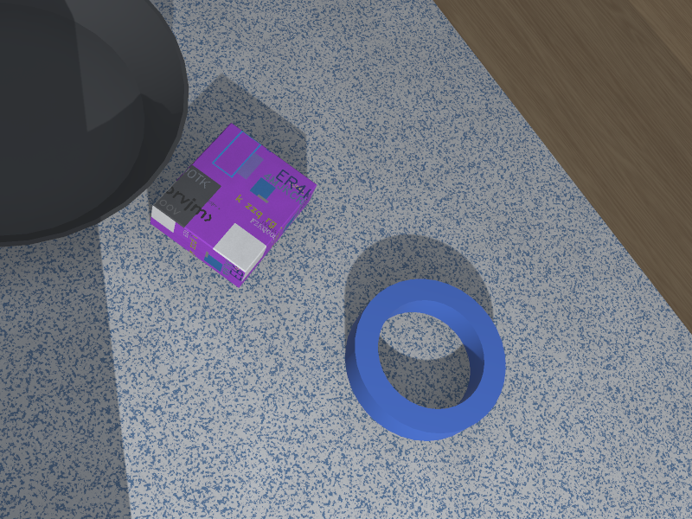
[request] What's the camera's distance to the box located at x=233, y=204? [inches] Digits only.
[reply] 21.4
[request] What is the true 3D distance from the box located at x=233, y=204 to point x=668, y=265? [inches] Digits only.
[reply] 53.0
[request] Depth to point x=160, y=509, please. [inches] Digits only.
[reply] 19.0
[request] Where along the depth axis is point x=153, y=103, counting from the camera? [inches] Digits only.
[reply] 22.7
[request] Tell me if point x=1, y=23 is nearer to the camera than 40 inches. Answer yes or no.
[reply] Yes
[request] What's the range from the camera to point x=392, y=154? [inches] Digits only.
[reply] 24.9
